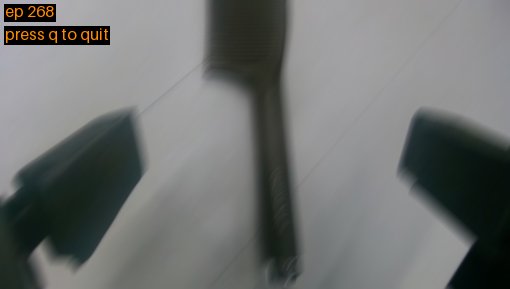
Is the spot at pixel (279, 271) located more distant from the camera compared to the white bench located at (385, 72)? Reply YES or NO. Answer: NO
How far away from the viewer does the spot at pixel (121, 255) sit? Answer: 13.3 centimetres
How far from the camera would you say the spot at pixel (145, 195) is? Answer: 13.9 centimetres
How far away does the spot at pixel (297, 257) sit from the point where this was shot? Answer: 13.0 centimetres
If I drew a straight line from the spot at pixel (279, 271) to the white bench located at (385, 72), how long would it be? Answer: 14.3 centimetres
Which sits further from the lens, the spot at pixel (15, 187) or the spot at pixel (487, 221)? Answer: the spot at pixel (15, 187)
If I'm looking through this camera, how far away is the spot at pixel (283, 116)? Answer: 14.7 centimetres
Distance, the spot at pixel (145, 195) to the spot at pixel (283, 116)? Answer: 8.7 centimetres
